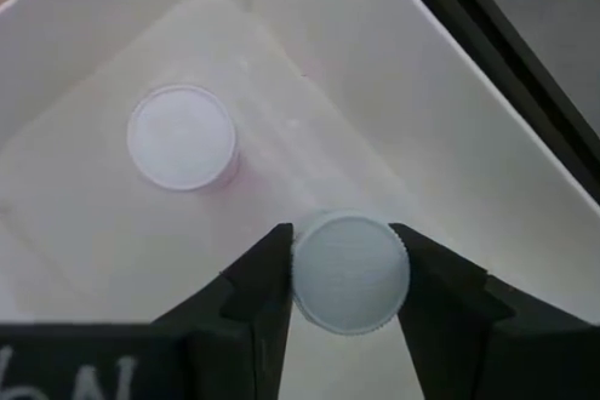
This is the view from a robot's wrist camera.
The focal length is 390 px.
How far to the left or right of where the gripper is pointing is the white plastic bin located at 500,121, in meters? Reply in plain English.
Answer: In the left-right direction, the white plastic bin located at 500,121 is displaced from the claw by 0.036 m right.
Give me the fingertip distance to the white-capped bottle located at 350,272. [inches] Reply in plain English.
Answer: Measured from the fingertips, the white-capped bottle located at 350,272 is 1.0 in away.
